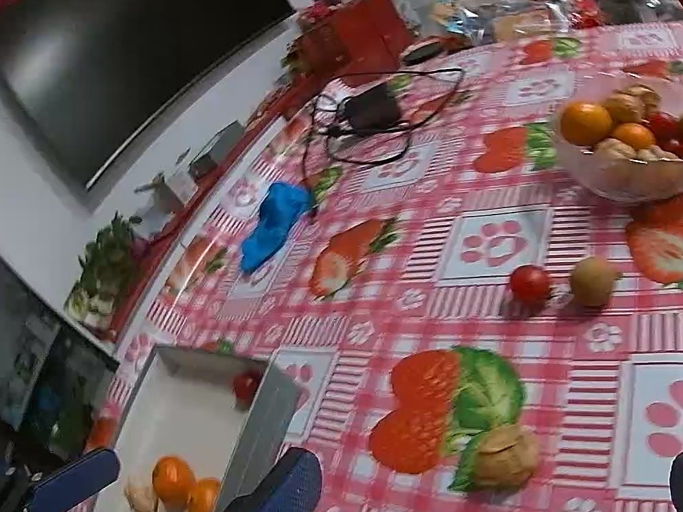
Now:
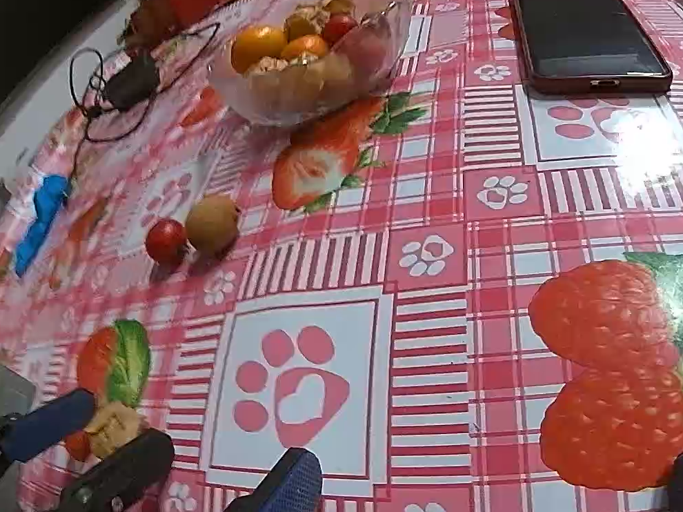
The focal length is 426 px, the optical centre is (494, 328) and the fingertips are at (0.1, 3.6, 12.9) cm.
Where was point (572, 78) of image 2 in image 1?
out of view
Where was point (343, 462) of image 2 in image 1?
out of view
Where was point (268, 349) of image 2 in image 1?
[676, 394]
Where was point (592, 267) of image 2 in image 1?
out of view
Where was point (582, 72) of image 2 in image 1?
out of view
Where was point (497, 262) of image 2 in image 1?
out of view
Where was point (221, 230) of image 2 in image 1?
[610, 290]
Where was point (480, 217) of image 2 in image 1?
out of view
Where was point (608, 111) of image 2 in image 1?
out of view
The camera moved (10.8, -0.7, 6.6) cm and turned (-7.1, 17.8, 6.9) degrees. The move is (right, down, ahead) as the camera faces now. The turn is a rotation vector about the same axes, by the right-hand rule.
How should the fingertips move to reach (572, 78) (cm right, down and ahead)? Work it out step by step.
In image 1: out of view, so can't triangulate
Depth ≈ 18.0 cm
Right of the camera ≈ 3.8 cm
Down from the camera ≈ -12.2 cm
From the fingertips = (right, down, depth) - fingertips = (3.8, -12.2, 18.0) - (0.1, 3.6, 12.9) = (3.7, -15.8, 5.1) cm
Would the fingertips close on that exact spot? no
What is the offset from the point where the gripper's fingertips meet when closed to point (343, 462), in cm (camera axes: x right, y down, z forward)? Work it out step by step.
In image 1: out of view, so can't triangulate
Depth ≈ 12.2 cm
Right of the camera ≈ -4.7 cm
Down from the camera ≈ 4.2 cm
From the fingertips = (right, down, depth) - fingertips = (-4.7, 4.2, 12.2) - (0.1, 3.6, 12.9) = (-4.8, 0.6, -0.7) cm
Would the fingertips close on that exact spot? maybe
